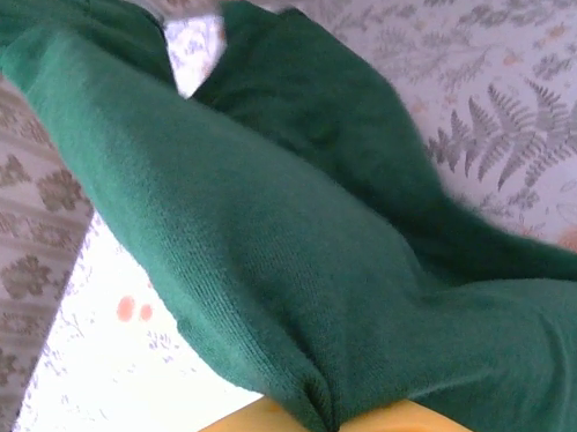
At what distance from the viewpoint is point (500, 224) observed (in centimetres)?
35.2

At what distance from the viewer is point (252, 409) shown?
78 millimetres

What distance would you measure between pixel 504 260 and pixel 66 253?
67.3 centimetres

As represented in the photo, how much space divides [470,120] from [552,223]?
0.388ft

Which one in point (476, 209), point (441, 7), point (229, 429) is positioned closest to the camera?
point (229, 429)

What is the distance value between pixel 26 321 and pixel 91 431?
0.254m

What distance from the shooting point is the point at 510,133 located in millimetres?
370

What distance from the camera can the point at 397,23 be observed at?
0.476 m

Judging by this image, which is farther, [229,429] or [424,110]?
[424,110]

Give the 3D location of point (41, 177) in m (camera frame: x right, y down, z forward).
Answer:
(-0.371, -0.058, 0.704)

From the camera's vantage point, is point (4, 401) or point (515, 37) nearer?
point (515, 37)

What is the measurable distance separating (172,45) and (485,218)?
1.819 feet

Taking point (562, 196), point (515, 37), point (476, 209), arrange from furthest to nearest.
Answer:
1. point (515, 37)
2. point (476, 209)
3. point (562, 196)

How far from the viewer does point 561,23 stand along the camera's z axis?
0.374m

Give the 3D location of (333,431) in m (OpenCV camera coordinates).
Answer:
(0.007, 0.034, 0.069)

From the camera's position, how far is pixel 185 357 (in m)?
0.498

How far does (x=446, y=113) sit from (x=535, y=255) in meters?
0.165

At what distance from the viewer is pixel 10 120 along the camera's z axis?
66.4 cm

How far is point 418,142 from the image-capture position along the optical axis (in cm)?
39.5

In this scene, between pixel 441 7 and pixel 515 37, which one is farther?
pixel 441 7

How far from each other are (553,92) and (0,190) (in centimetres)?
70.0

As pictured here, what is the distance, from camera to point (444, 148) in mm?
400

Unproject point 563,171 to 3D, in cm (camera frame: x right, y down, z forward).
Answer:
(21.4, -3.5, 33.6)
